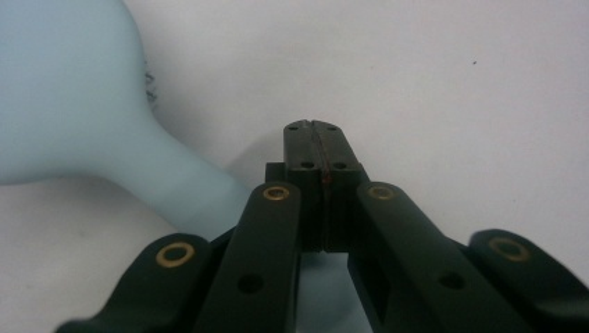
**Question:** What is the depth value of the brush at (77, 110)?
a: 4.6 centimetres
b: 8.6 centimetres
**Answer:** b

**Question:** Who's closer to the camera, the spot at pixel (507, 151) or the spot at pixel (147, 185)?
a: the spot at pixel (507, 151)
b: the spot at pixel (147, 185)
**Answer:** b

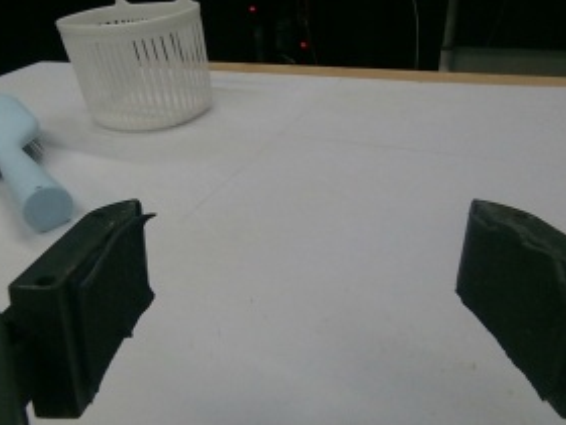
**Question:** What is the depth value of the hairbrush at (1, 154)?
a: 45.7 centimetres
b: 21.2 centimetres
c: 67.1 centimetres
d: 31.1 centimetres
**Answer:** d

**Question:** Who's closer to the camera, the spot at pixel (381, 94) or the spot at pixel (336, 391)?
a: the spot at pixel (336, 391)
b: the spot at pixel (381, 94)
**Answer:** a

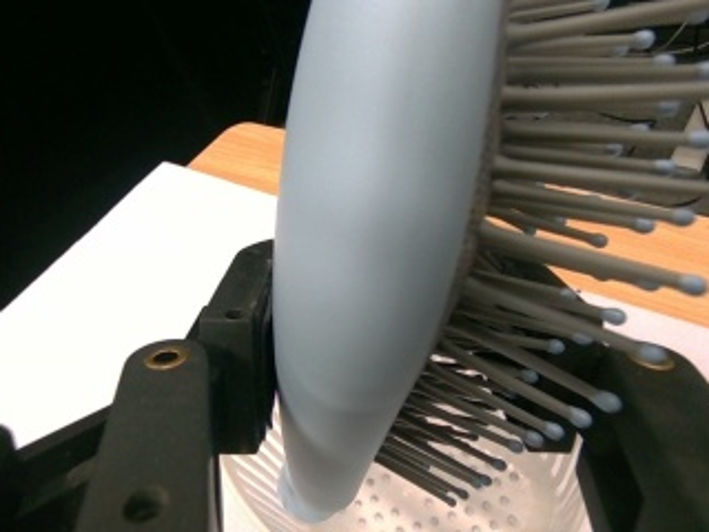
**Question:** What is the depth value of the spot at pixel (335, 400)?
a: 6.6 centimetres
b: 14.0 centimetres
c: 63.0 centimetres
d: 29.8 centimetres
**Answer:** a

**Question:** Who's closer to the camera, the spot at pixel (74, 293) or the spot at pixel (355, 384)?
a: the spot at pixel (74, 293)
b: the spot at pixel (355, 384)
**Answer:** b

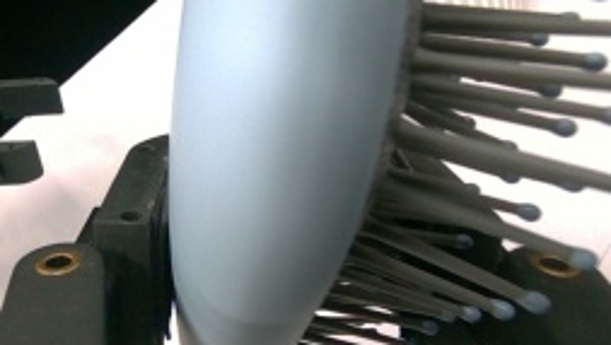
**Question:** What is the depth value of the spot at pixel (588, 235)?
a: 14.9 centimetres
b: 22.5 centimetres
**Answer:** b

**Question:** Who's closer to the camera, the spot at pixel (112, 141) or the spot at pixel (597, 162)?
a: the spot at pixel (597, 162)
b: the spot at pixel (112, 141)
**Answer:** a

